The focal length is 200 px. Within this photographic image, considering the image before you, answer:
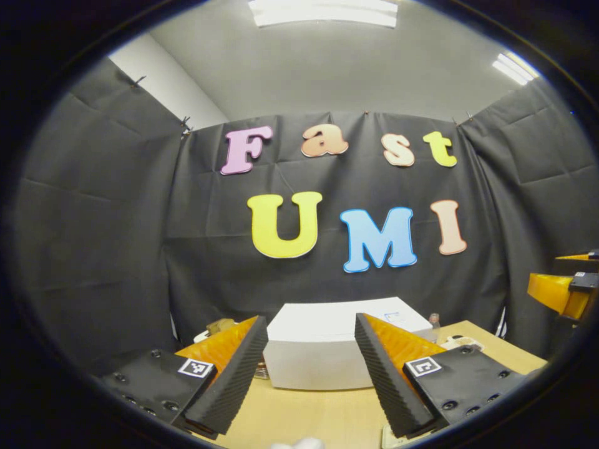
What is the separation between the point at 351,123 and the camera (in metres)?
1.077

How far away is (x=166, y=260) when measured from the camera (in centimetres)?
87.1

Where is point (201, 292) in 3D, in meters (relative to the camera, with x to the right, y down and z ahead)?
(-0.490, 0.376, 0.850)

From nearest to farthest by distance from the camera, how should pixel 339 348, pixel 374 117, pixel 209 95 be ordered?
1. pixel 339 348
2. pixel 374 117
3. pixel 209 95

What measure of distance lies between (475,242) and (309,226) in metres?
0.916

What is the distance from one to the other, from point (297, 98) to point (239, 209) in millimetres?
2275

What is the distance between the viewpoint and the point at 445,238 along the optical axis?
2.634ft

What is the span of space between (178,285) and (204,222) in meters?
0.407

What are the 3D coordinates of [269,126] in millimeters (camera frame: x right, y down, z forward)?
(-195, -704, 1121)

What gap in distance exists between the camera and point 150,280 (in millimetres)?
742

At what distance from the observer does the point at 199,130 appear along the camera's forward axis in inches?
45.16

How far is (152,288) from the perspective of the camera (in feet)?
2.420

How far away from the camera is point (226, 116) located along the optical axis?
8.523 feet

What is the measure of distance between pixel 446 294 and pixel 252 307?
950mm

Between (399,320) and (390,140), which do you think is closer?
(399,320)

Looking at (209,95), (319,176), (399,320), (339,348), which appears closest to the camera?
(339,348)

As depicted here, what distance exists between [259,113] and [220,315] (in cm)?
294.0

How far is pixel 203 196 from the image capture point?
38.04 inches

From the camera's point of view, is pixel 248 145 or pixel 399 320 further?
pixel 248 145

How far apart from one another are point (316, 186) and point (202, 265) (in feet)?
2.312

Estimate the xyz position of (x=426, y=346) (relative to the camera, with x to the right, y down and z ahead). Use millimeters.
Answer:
(68, 76, 73)

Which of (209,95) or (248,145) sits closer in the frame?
(248,145)

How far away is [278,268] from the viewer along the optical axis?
846mm
